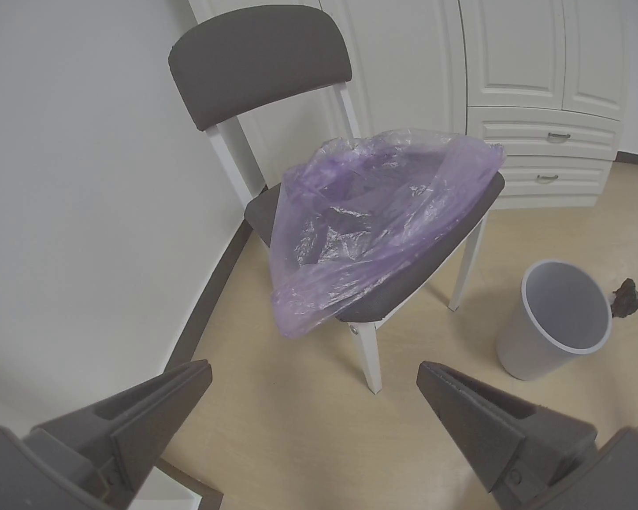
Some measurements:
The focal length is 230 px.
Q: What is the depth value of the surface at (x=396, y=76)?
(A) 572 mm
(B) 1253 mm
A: A
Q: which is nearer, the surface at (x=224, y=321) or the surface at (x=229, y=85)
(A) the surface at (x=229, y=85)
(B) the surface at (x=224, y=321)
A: A
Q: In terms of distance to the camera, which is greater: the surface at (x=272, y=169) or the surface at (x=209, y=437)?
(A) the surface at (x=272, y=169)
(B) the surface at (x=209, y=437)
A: A
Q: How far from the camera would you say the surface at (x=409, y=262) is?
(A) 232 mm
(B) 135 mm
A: A
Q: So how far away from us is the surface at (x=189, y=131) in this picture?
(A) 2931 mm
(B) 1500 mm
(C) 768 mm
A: C
